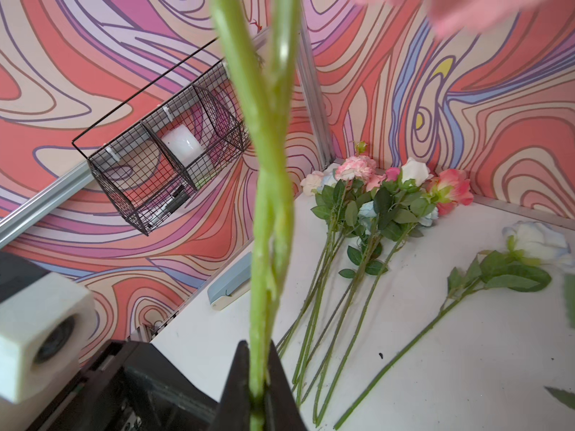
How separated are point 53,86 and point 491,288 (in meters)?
0.776

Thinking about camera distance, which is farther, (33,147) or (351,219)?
(351,219)

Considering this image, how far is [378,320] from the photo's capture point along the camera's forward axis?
0.450 meters

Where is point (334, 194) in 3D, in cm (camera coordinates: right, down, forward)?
(10.5, -4.6, 58.7)

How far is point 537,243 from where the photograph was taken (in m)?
0.421

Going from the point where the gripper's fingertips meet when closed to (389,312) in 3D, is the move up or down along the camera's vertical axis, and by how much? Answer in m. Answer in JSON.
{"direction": "down", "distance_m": 0.109}

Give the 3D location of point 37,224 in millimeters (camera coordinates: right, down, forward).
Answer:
(-472, 16, 394)

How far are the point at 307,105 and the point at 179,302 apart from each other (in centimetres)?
64.2

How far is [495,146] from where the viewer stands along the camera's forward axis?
509 millimetres

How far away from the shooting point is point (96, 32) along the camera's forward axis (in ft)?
1.185

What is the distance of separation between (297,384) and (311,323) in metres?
0.098

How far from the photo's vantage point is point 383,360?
16.10 inches

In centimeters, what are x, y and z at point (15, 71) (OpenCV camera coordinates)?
(-41.6, -20.7, 31.2)

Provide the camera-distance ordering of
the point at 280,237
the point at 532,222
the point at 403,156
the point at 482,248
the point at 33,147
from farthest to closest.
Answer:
the point at 403,156 > the point at 482,248 > the point at 532,222 > the point at 33,147 > the point at 280,237

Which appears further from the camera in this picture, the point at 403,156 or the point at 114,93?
the point at 403,156

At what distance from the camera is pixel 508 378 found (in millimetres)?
363

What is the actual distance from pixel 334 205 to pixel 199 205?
0.336 m

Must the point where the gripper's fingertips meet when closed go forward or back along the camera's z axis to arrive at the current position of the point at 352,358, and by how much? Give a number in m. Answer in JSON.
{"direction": "forward", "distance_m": 0.327}

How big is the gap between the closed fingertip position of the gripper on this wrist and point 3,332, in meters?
0.088

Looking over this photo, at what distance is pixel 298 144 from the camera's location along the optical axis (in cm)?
74.0

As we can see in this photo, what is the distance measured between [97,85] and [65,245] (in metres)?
0.301

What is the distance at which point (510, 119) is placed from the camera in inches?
18.48

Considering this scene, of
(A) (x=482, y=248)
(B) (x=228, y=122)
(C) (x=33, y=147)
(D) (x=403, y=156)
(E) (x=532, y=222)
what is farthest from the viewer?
(D) (x=403, y=156)

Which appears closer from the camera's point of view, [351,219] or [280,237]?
[280,237]

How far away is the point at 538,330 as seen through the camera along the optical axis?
38.9 centimetres

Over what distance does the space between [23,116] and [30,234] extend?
0.201 m

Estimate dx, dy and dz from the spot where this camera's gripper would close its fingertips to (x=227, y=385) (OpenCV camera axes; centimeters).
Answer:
(-0.4, -0.5, -2.7)
